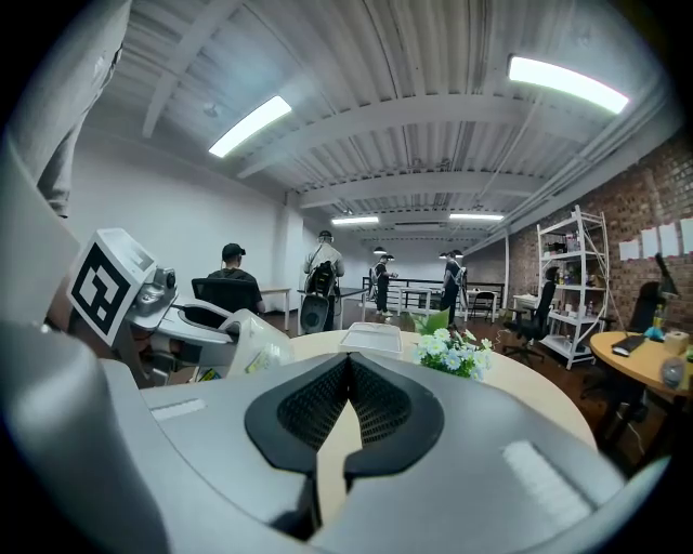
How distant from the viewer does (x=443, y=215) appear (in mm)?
4071

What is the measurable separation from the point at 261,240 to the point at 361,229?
3.114 metres

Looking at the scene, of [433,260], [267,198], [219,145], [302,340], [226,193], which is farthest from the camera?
[433,260]

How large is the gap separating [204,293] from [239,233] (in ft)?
7.256

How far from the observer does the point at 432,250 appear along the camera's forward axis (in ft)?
15.948

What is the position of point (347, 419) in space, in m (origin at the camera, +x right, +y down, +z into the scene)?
(-0.003, 0.308, 0.275)

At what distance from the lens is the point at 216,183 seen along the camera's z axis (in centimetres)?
210.0

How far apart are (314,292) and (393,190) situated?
94.18 inches

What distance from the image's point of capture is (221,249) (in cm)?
239.4

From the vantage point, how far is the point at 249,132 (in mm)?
1157

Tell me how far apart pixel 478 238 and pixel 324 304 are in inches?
208.46

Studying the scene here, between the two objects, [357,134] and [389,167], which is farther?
[389,167]

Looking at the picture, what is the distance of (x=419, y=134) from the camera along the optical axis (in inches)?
67.73

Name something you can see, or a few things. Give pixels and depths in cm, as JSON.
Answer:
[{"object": "roll", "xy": [257, 343], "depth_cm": 11.1}]

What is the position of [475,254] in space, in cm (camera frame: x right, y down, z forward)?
(413.2, -58.8, 451.5)

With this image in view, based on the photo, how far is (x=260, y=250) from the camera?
10.421 ft

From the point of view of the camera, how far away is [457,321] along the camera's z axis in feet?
10.806

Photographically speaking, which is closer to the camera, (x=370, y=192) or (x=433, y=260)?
(x=370, y=192)
